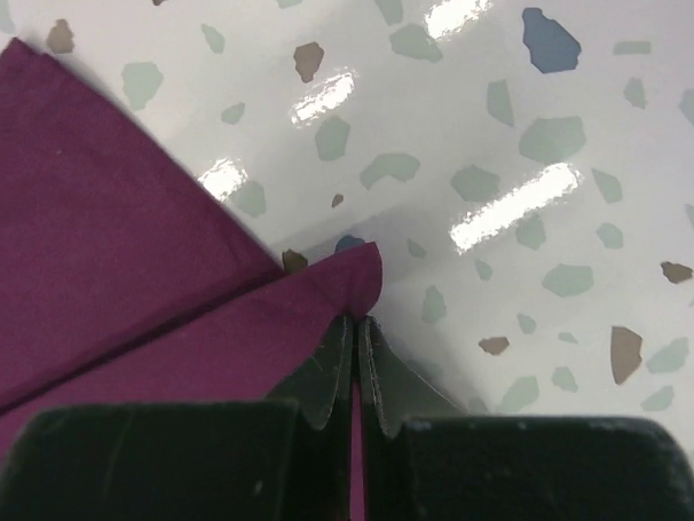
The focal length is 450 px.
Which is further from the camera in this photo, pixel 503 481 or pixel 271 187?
pixel 271 187

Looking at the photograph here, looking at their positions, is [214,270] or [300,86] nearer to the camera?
[300,86]

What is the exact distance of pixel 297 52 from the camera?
5.29 inches

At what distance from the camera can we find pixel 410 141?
14.2 cm

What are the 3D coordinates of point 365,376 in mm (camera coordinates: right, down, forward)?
(4, 24, 93)

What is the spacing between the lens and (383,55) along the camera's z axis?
0.438 feet

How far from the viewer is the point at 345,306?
0.531 feet

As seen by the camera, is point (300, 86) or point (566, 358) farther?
point (566, 358)

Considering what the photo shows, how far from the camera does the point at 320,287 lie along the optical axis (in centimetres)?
16.0

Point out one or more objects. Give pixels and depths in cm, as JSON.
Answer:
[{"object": "cloth", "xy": [111, 266], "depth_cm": 16.2}]

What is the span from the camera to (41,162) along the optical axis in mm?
149

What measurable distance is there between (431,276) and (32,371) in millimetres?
162

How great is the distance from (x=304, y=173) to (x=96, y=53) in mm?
71

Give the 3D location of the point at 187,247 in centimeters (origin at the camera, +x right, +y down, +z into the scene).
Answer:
(-5.5, -0.4, 15.8)

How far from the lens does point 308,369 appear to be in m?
0.096

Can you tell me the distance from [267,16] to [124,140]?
0.195 ft

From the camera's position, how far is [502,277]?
15.9 centimetres

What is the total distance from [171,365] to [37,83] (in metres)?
0.105
